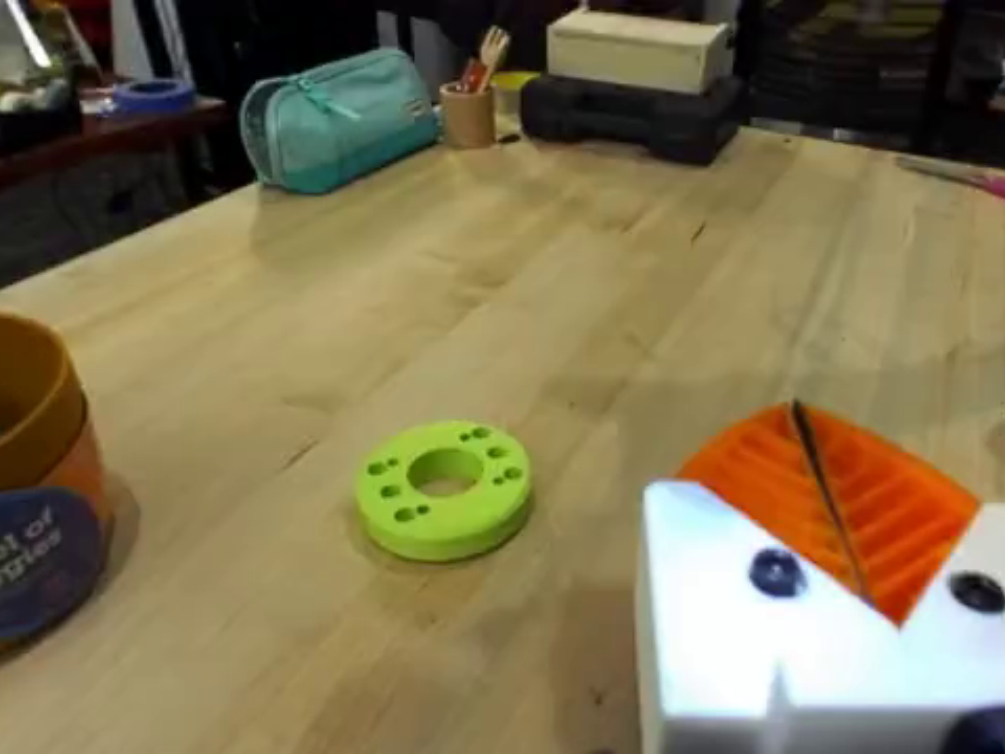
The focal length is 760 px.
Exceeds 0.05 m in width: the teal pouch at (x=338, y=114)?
Yes.

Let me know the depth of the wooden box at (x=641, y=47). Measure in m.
Roughly 0.859 m.

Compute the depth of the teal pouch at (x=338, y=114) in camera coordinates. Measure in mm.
Roughly 731 mm.

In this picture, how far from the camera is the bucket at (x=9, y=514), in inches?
Roughly 11.4 in.

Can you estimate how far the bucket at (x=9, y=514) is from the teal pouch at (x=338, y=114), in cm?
Roughly 54.0 cm.

